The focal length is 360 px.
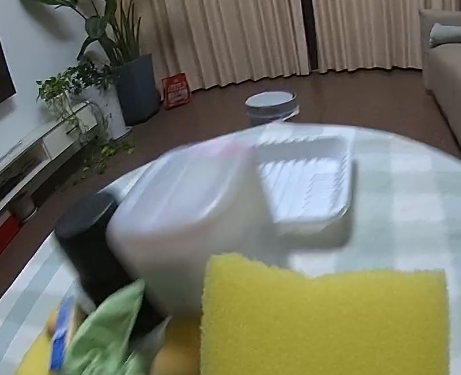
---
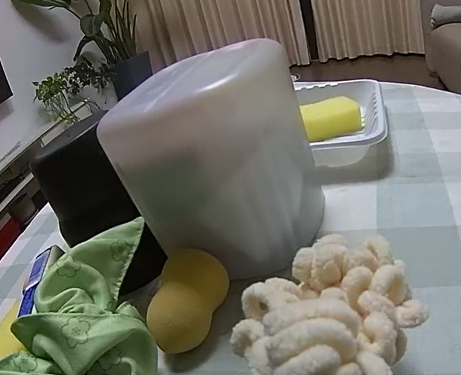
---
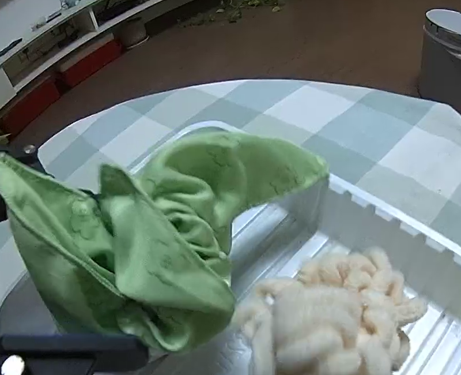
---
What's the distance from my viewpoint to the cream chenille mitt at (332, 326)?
I'd estimate 3.5 inches.
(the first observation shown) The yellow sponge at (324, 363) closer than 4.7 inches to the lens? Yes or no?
yes
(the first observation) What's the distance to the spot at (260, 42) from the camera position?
I'd say 111.7 inches.
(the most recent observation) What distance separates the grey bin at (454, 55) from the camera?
Maybe 30.8 inches.
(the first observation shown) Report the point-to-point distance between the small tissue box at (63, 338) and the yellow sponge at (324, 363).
Around 9.8 inches, point to point.
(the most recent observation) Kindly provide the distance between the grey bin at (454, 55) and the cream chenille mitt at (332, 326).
Estimated: 38.5 inches.
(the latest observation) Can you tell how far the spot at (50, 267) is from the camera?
The camera is 4.5 inches from the spot at (50, 267).
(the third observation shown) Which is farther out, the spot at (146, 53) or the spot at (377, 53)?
the spot at (146, 53)
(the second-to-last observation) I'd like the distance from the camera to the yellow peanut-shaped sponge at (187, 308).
Somewhere near 6.6 inches.
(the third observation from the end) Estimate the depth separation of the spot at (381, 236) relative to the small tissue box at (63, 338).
Something like 2.5 inches.
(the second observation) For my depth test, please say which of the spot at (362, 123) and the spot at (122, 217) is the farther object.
The spot at (362, 123) sits farther back.
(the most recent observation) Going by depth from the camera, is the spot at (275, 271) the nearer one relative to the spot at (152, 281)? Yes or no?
no
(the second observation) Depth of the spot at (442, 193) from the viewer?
The camera is 8.7 inches from the spot at (442, 193).
